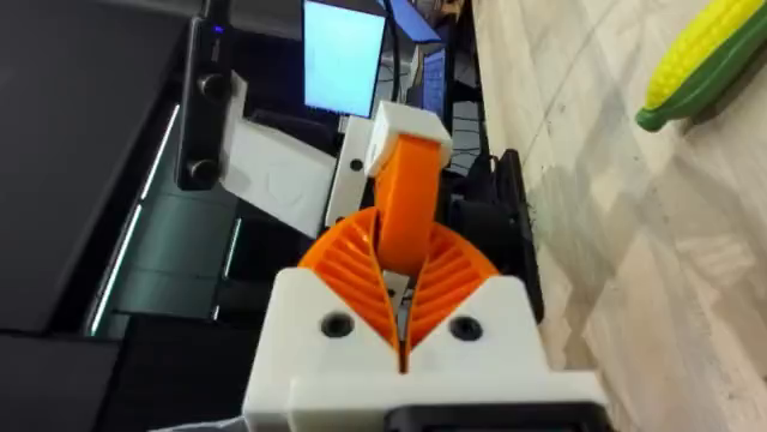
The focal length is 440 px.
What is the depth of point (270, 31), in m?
3.507
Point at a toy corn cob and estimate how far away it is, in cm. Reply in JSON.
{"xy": [707, 60], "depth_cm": 20.9}
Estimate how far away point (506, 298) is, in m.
0.138
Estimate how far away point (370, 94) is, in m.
1.997
